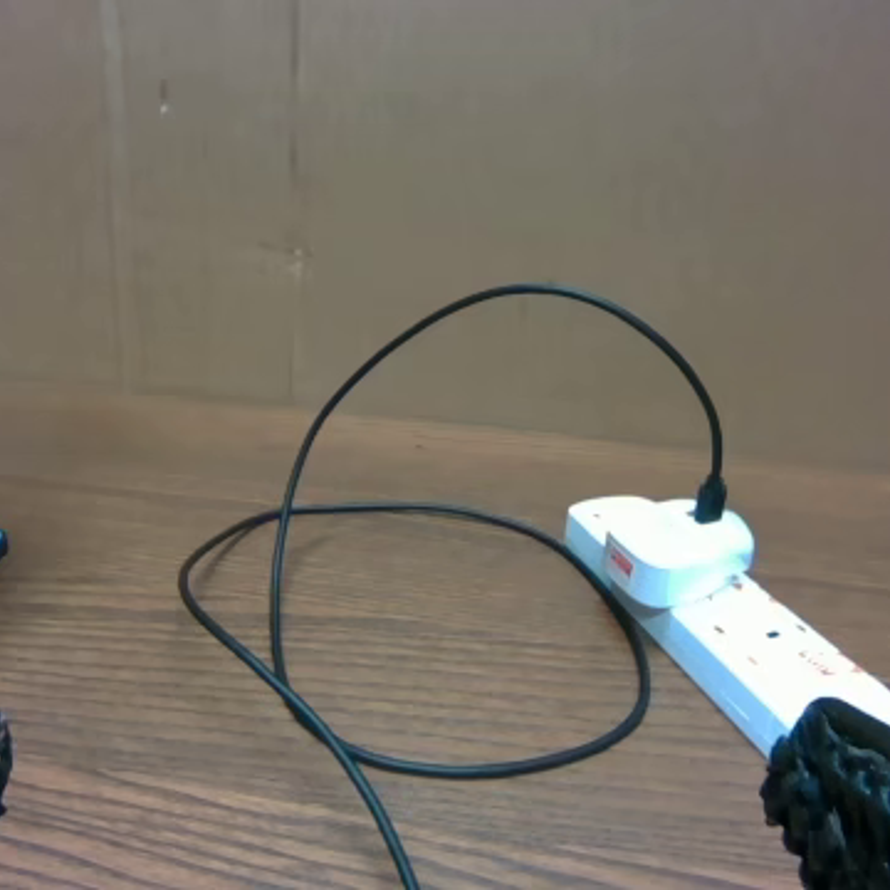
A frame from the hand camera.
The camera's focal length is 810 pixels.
(1) Along the tool's pointing axis, how far past the tip is the white adapter at [673, 559] in millimetres? No need to be exact. Leave out the unit.
Solution: 253
